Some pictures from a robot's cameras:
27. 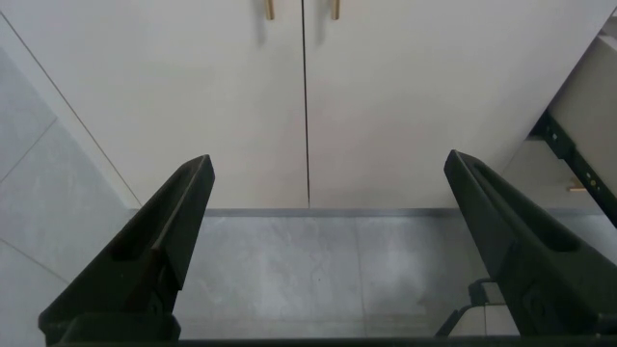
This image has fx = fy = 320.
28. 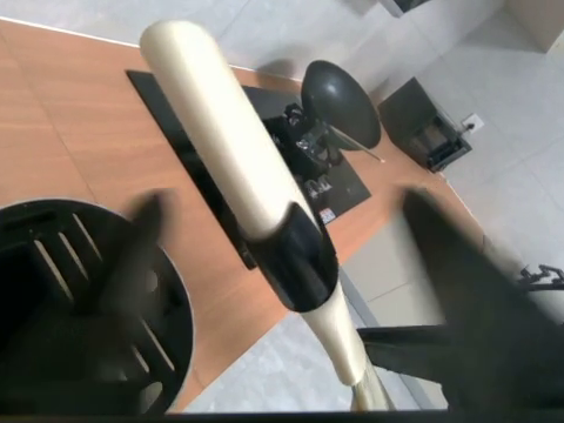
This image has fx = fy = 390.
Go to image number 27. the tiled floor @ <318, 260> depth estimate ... 830 millimeters
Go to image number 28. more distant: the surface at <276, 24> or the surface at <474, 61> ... the surface at <474, 61>
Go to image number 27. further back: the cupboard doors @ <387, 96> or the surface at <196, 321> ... the surface at <196, 321>
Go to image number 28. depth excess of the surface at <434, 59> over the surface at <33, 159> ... 1438 millimeters
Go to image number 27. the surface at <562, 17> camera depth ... 423 millimeters
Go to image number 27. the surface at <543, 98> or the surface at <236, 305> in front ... the surface at <543, 98>
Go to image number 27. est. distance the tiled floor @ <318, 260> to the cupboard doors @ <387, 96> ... 481 millimeters
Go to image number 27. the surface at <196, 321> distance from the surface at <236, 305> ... 97 millimeters
